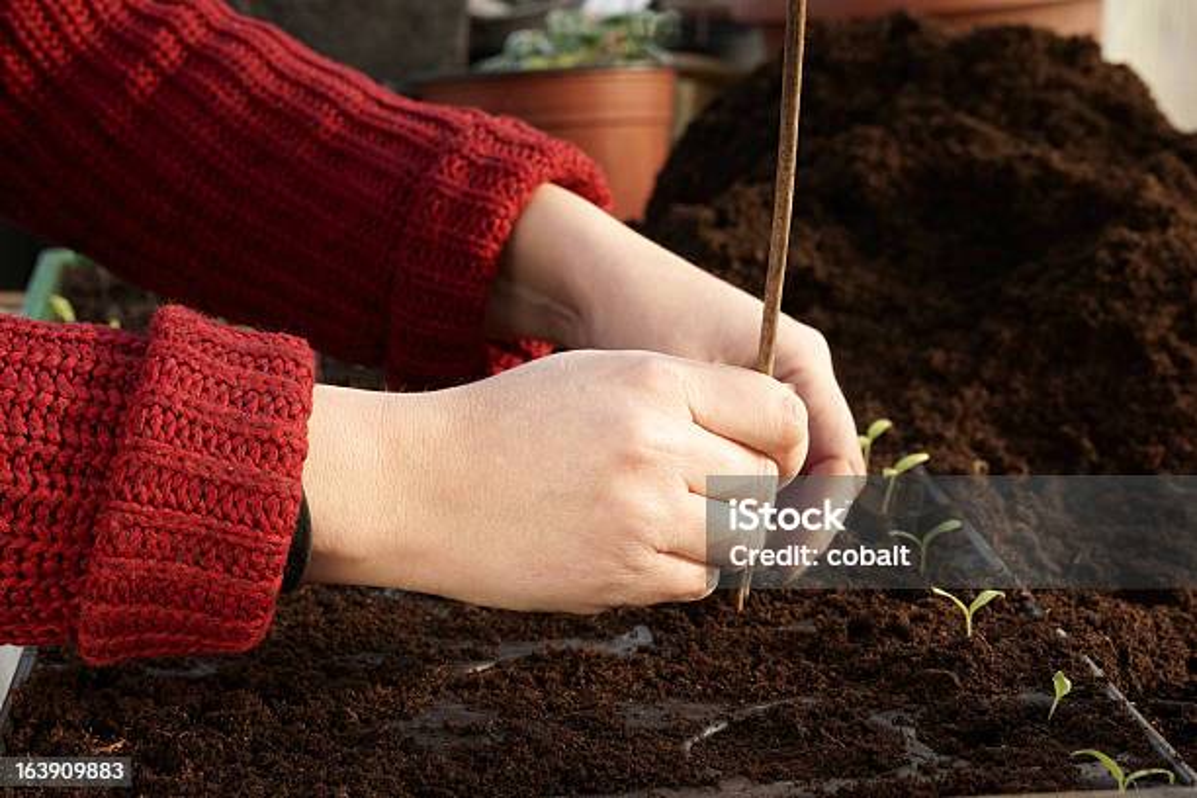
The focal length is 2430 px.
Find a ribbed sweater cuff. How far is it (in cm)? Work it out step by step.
Location: (198, 495)
Endpoints: (147, 656), (241, 331)
Apparent span = √((241 − 147)² + (656 − 331)²) = 338 px
Physical span ≈ 10.4 cm
Distance from the camera = focal length × physical span ÷ apparent span = 2430 × 10.4 ÷ 338 = 74.8 cm
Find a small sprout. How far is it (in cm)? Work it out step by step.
Location: (1121, 773)
Endpoints: (1072, 753), (1174, 783)
Apparent span = √((1174 − 1072)² + (783 − 753)²) = 106 px
Physical span ≈ 3.3 cm
Distance from the camera = focal length × physical span ÷ apparent span = 2430 × 3.3 ÷ 106 = 75.7 cm
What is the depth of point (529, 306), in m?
0.976
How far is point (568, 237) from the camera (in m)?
0.946
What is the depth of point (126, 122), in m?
1.009
